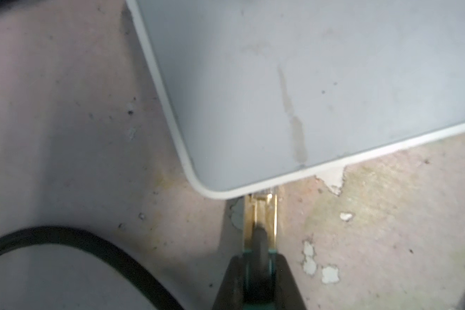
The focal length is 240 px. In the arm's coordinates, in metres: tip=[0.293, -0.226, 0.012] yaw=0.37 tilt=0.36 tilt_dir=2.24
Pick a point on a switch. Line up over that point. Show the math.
Switch: at (348, 51)
Where the gripper would land: (254, 264)
Error right in the image ≈ 0.030 m
Error up in the image ≈ 0.074 m
Image right, in the arm's axes = (cos(yaw), sin(yaw)) = (cos(0.37), sin(0.37)) = (0.932, 0.362)
Image up, in the arm's axes = (-sin(yaw), cos(yaw)) = (-0.362, 0.932)
Move = error right · image right + error up · image up = 0.030 · (0.932, 0.362) + 0.074 · (-0.362, 0.932) = (0.001, 0.080) m
Target = tip + move = (0.293, -0.226) + (0.001, 0.080) = (0.294, -0.146) m
Length of the move = √(0.001² + 0.080²) = 0.080 m
Lined up before the move (within 0.02 m)? 0.080 ≥ 0.02, so no
